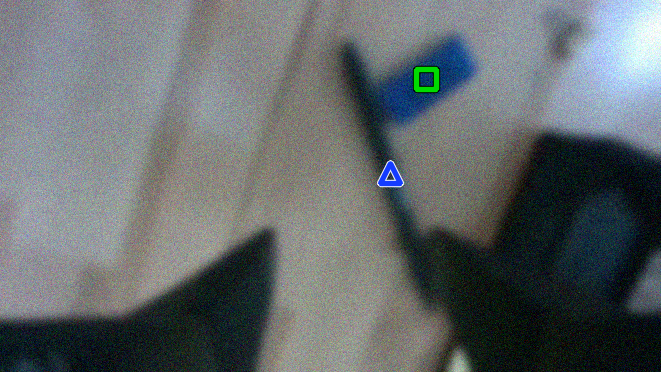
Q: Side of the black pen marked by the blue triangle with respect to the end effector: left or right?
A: right
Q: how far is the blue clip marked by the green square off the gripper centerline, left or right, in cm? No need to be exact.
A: right by 3
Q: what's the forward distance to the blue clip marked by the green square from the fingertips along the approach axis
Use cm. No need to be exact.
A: 7
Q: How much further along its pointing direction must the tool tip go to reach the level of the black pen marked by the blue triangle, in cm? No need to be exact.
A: 6
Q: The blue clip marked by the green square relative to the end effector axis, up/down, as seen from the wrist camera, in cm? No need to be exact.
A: up by 5
